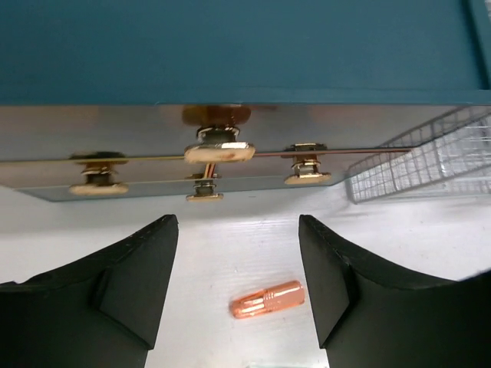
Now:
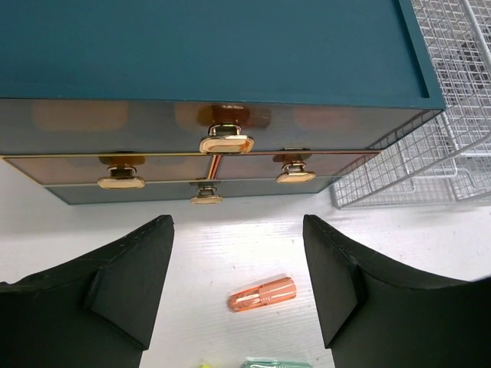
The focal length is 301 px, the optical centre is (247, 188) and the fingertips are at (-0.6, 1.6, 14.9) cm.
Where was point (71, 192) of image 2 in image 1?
[49, 192]
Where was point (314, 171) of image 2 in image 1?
[330, 172]
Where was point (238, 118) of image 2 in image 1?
[236, 115]
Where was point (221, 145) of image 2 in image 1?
[212, 155]
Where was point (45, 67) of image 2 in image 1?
out of view
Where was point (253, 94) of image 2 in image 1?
[254, 90]
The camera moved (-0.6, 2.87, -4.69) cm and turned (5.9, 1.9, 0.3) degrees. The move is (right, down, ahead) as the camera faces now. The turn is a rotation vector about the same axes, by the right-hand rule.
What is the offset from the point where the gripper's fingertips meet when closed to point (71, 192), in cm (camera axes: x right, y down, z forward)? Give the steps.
In image 1: (49, 192)
Lens distortion: small
With the camera's turn undone = (49, 192) rotated by (-5.9, -1.9, -0.3) degrees = (33, 225)
Disparity in x = 33 − 71 = -38 px
Pixels from centre = 33 − 247 = -214 px
Depth = (focal length × move right − pixels from centre × move ahead) ÷ disparity = (301 × (-0.6) − (-214) × (-4.69)) ÷ (-38) = (-180.6 − 1003.66) ÷ (-38) = -1184.26 ÷ (-38) = 31.2 cm
Right of the camera ≈ -18.5 cm
Down from the camera ≈ 0.5 cm
From the fingertips = (right, down, depth) − fingertips = (-18.5, 0.5, 31.2) − (-0.6, 1.6, 14.9) = (-17.9, -1.1, 16.3) cm
Would closing now pinch that exact spot? no
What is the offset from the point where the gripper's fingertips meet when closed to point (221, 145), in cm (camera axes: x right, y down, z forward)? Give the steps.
In image 1: (212, 155)
Lens distortion: small
With the camera's turn undone = (212, 155) rotated by (-5.9, -1.9, -0.3) degrees = (202, 186)
Disparity in y = 186 − 145 = 41 px
Pixels from centre = 186 − 188 = -2 px
Depth = (focal length × move down − pixels from centre × move ahead) ÷ disparity = (301 × 2.87 − (-2) × (-4.69)) ÷ 41 = (863.87 − 9.38) ÷ 41 = 854.49 ÷ 41 = 20.8 cm
Right of the camera = (x − centre x) × depth ÷ focal length = (221 − 247) × 20.8 ÷ 301 = -1.8 cm
Down from the camera = (y − centre y) × depth ÷ focal length = (145 − 188) × 20.8 ÷ 301 = -3.0 cm
From the fingertips = (right, down, depth) − fingertips = (-1.8, -3.0, 20.8) − (-0.6, 1.6, 14.9) = (-1.2, -4.6, 5.9) cm
Would closing now pinch that exact spot? no
